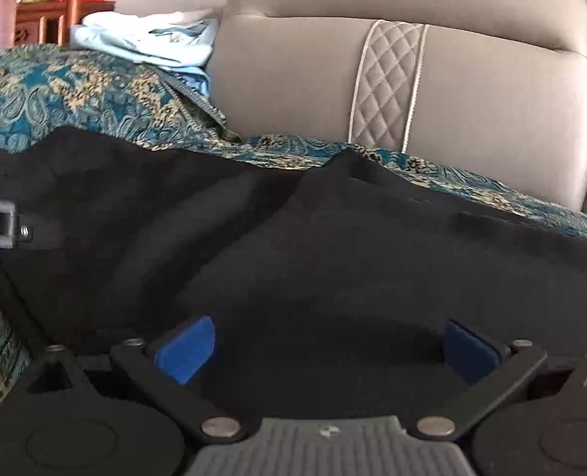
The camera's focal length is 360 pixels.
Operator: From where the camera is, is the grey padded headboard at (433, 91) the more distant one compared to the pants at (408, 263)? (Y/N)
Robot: Y
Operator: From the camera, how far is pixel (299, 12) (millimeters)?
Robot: about 570 millimeters
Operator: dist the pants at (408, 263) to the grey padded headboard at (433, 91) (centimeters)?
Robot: about 36.6 centimeters
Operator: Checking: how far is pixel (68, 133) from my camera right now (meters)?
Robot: about 0.352 meters
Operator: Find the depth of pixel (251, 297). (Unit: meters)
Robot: about 0.179 meters
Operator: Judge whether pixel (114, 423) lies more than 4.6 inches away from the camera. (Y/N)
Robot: N
